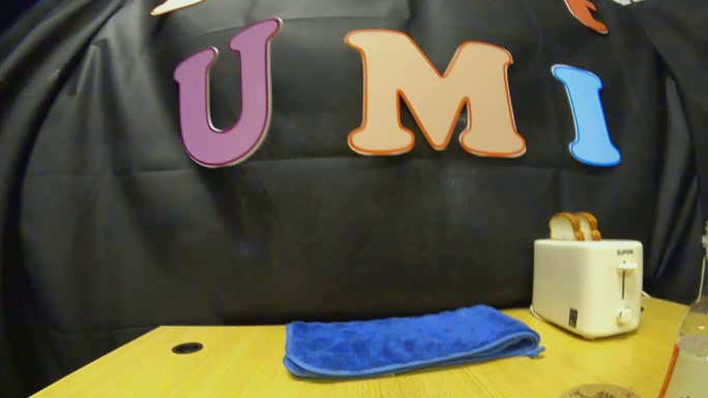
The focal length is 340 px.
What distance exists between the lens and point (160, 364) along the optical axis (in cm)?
36.9

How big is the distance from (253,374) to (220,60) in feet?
2.137

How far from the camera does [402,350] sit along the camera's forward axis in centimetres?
36.0

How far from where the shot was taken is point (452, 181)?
1.937 feet

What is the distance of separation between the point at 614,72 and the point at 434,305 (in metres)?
0.814

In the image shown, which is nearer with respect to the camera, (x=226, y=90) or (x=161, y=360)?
(x=161, y=360)

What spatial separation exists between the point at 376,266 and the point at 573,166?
47.2 centimetres

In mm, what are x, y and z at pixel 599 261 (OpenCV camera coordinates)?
(338, 78, 358)

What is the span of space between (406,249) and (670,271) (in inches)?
24.93

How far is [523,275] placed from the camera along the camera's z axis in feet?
1.892

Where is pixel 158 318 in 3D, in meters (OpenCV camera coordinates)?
(-0.423, 0.252, 0.566)

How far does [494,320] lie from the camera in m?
0.428

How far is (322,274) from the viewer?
0.593m

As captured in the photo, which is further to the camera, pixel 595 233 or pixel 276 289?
pixel 276 289

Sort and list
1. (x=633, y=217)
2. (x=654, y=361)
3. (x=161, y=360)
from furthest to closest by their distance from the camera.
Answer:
(x=633, y=217)
(x=161, y=360)
(x=654, y=361)

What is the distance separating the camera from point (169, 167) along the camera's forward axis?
1.964 feet

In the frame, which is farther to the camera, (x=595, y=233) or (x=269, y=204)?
(x=269, y=204)

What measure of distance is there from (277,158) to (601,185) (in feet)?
2.151

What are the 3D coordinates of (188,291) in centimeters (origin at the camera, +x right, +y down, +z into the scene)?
(-34.2, 19.1, 58.6)

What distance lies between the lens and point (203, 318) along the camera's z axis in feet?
1.921

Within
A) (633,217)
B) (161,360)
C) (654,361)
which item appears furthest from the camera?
(633,217)

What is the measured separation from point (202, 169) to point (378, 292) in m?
0.438

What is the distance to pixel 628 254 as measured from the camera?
34.0 cm
